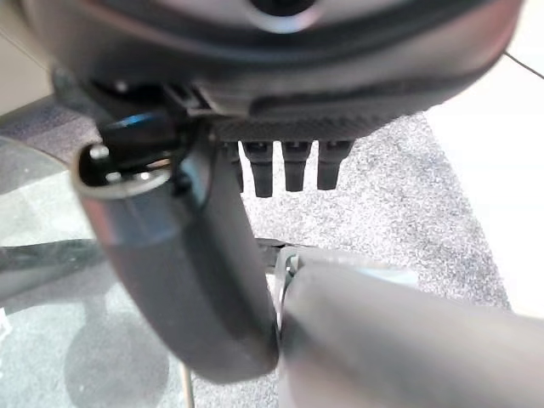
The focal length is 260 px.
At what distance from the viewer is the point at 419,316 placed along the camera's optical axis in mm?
81

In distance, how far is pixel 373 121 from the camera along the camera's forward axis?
6.5cm

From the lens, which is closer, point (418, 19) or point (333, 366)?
point (418, 19)

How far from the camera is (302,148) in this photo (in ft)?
0.375

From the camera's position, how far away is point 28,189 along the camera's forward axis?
21.10 inches

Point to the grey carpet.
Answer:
(399, 195)

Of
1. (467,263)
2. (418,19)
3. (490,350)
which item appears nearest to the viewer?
(418,19)

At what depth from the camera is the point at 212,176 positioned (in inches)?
2.39

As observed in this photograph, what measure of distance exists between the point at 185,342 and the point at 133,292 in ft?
0.081

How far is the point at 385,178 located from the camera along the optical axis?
1.543ft

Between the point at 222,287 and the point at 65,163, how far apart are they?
60.0cm

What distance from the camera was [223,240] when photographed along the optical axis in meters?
0.067

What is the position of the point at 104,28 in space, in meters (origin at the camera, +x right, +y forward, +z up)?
(-0.026, 0.041, 0.029)

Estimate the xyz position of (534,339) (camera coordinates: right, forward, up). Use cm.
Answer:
(7.2, 6.7, -3.5)

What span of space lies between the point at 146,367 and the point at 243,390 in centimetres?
18.5

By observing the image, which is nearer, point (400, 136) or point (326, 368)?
point (326, 368)

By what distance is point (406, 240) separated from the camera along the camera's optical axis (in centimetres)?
44.7

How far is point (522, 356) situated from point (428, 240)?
0.438 meters
